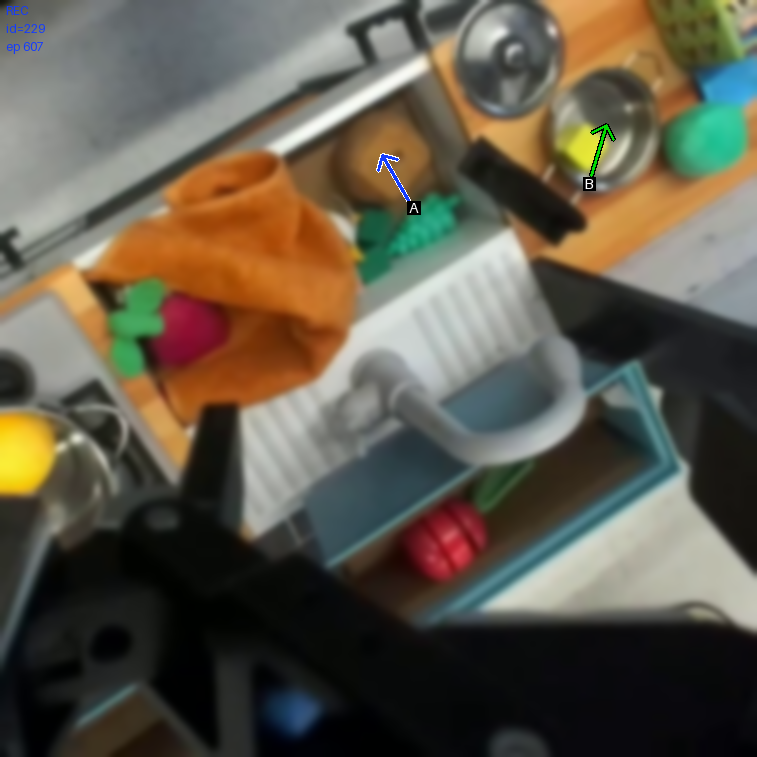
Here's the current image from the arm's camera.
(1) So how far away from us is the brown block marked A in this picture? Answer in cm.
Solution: 69.4 cm
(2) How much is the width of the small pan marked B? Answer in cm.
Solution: 9.4 cm
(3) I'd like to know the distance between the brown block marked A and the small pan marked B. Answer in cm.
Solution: 18.4 cm
